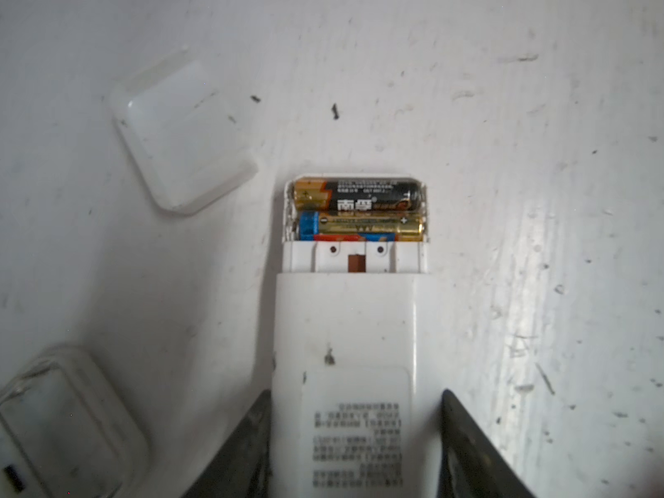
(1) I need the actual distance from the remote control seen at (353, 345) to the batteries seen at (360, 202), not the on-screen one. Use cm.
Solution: approx 4.4 cm
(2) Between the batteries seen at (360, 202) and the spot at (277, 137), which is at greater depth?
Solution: It would be the spot at (277, 137).
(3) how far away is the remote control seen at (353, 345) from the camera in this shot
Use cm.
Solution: Looks like 8.5 cm.
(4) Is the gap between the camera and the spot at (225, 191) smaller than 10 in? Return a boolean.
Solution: True
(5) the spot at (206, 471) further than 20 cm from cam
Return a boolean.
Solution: False
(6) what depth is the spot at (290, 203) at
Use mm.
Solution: Maybe 102 mm.
